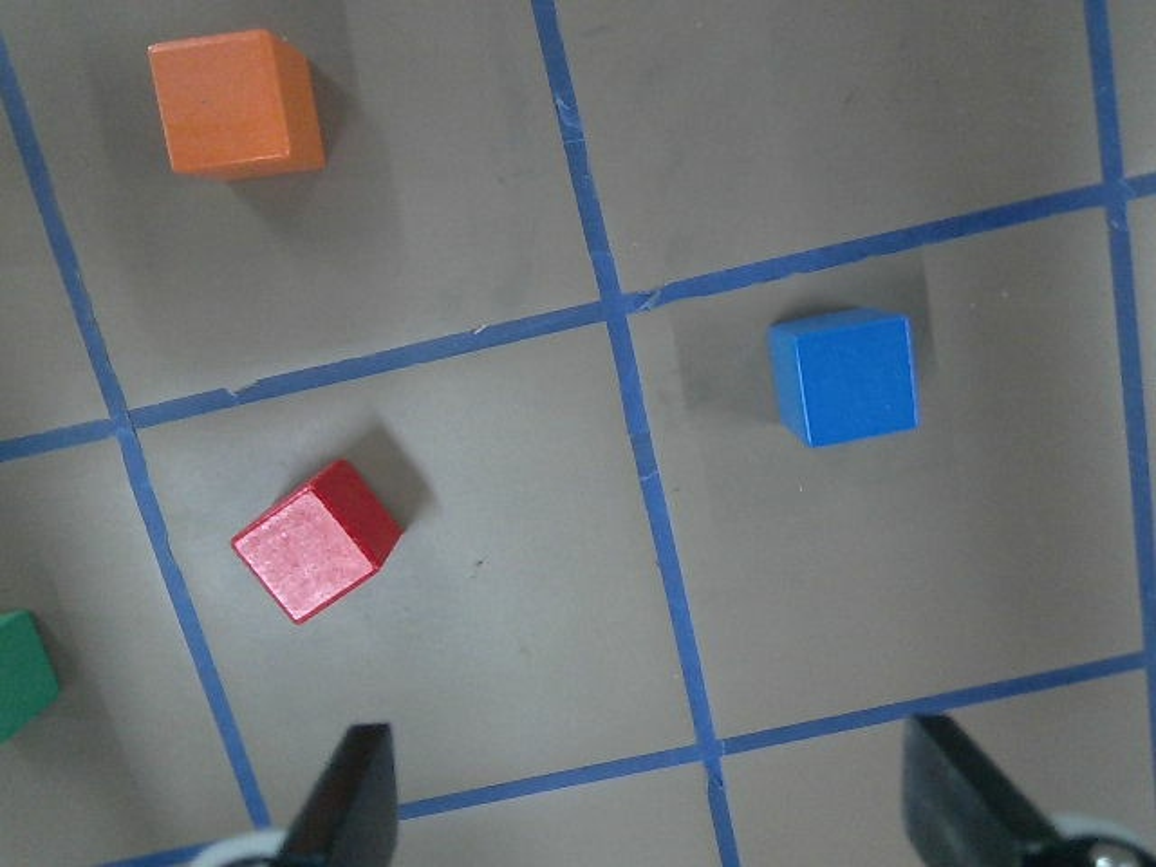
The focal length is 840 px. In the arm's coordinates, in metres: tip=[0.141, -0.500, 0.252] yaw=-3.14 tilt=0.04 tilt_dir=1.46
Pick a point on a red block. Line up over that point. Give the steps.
Red block: at (327, 537)
Going straight down, the gripper lands at: (609, 473)
Error right in the image ≈ -0.126 m
Error up in the image ≈ -0.017 m
Image right, in the arm's axes = (cos(yaw), sin(yaw)) = (cos(-3.14), sin(-3.14)) = (-1.000, -0.002)
Image up, in the arm's axes = (-sin(yaw), cos(yaw)) = (0.002, -1.000)
Move = error right × image right + error up × image up = -0.126 × (-1.000, -0.002) + (-0.017) × (0.002, -1.000) = (0.126, 0.017) m
New position = tip + move = (0.141, -0.500) + (0.126, 0.017) = (0.267, -0.483) m
Distance to move = √(0.126² + 0.017²) = 0.127 m
Lined up before the move (within 0.02 m)? 0.127 ≥ 0.02, so no
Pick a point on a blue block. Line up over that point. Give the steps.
Blue block: at (844, 365)
Going straight down, the gripper lands at: (609, 473)
Error right in the image ≈ 0.098 m
Error up in the image ≈ 0.055 m
Image right, in the arm's axes = (cos(yaw), sin(yaw)) = (cos(-3.14), sin(-3.14)) = (-1.000, -0.002)
Image up, in the arm's axes = (-sin(yaw), cos(yaw)) = (0.002, -1.000)
Move = error right × image right + error up × image up = 0.098 × (-1.000, -0.002) + 0.055 × (0.002, -1.000) = (-0.098, -0.055) m
New position = tip + move = (0.141, -0.500) + (-0.098, -0.055) = (0.043, -0.555) m
Distance to move = √((-0.098)² + (-0.055)²) = 0.112 m
Lined up before the move (within 0.02 m)? 0.112 ≥ 0.02, so no
